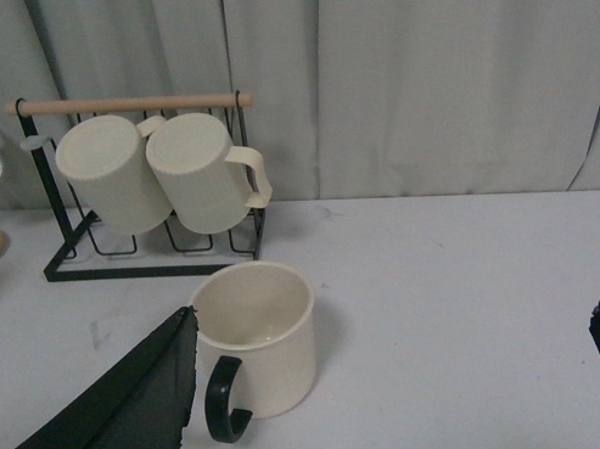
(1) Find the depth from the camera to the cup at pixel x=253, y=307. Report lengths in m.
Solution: I'd say 0.422 metres.
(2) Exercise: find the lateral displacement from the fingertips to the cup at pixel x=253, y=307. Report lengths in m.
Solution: From here, 0.081 metres left.
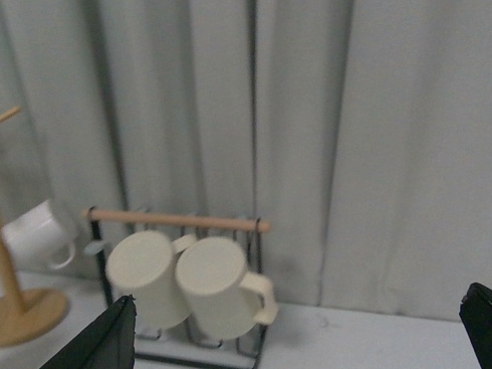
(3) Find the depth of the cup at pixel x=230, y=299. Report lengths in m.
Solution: I'd say 0.410 metres.
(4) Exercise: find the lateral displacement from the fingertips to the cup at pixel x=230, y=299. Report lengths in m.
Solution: From here, 0.028 metres left.
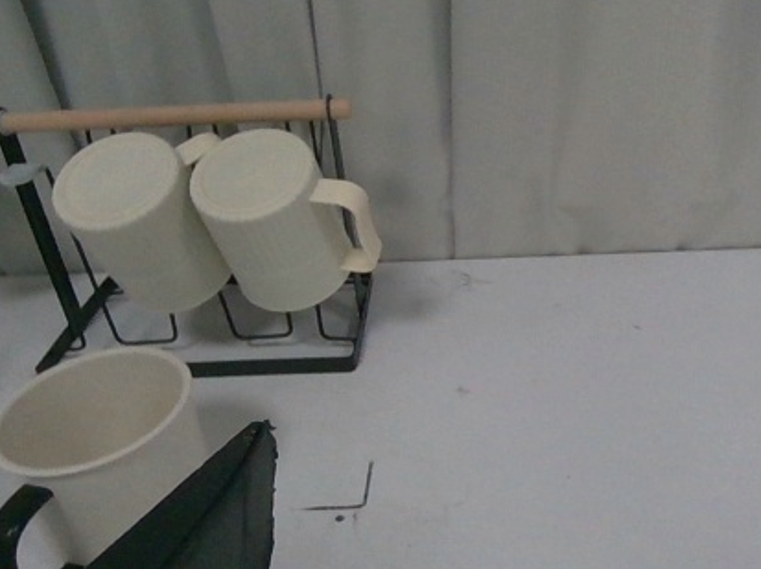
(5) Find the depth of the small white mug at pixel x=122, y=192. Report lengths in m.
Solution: I'd say 0.422 metres.
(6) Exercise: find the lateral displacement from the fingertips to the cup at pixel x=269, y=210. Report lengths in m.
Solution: From here, 0.131 metres left.
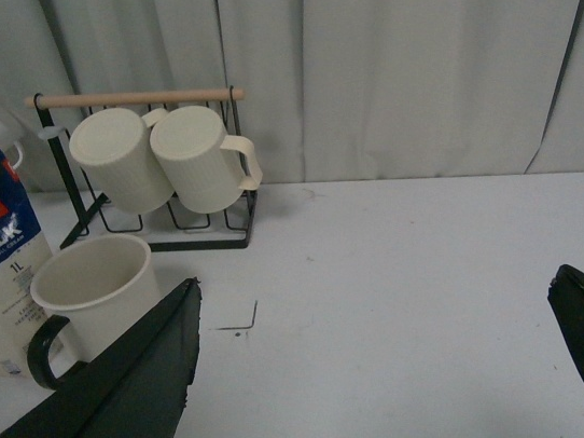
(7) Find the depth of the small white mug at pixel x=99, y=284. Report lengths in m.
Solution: I'd say 0.404 metres.
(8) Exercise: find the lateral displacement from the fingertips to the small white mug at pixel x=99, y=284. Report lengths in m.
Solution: From here, 0.221 metres left.
